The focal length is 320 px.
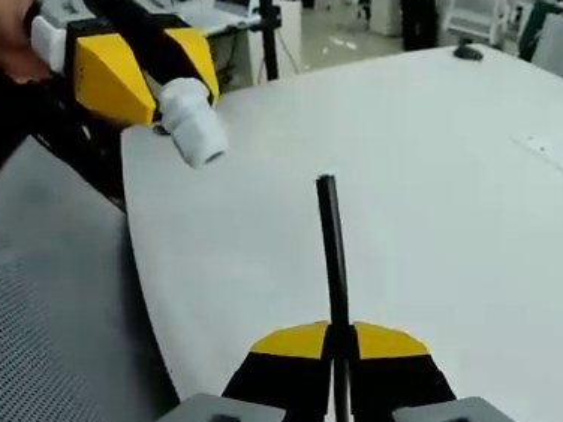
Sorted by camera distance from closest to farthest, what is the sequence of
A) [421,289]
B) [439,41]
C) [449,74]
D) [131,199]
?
[421,289] → [131,199] → [449,74] → [439,41]

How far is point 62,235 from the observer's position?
0.884ft

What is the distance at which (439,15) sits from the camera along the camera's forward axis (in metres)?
2.609

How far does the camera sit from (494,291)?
0.245 meters

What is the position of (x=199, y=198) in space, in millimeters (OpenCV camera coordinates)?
(-104, -14, 394)

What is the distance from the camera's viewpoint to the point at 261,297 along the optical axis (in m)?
0.282

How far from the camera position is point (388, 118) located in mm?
499

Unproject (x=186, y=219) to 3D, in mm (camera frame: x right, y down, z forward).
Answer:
(-114, 12, 367)

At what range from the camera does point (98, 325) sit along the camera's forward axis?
0.244 m

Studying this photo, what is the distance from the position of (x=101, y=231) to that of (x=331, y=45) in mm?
3676

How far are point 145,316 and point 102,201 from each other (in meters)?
0.164

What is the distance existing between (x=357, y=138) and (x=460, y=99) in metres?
0.287

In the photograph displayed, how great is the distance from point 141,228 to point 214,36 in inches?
16.25

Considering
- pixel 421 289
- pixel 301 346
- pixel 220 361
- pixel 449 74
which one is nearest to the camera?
pixel 301 346

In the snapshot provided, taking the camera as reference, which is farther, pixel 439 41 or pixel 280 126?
pixel 439 41

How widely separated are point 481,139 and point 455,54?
52.8cm

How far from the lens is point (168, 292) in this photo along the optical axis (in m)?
0.293

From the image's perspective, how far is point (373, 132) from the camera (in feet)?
1.537

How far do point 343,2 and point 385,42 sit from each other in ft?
5.251

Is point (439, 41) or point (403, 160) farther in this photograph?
point (439, 41)

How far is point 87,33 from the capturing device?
98 mm

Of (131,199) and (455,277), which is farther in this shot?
(131,199)

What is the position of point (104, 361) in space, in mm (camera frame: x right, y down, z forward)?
(-156, 132, 219)
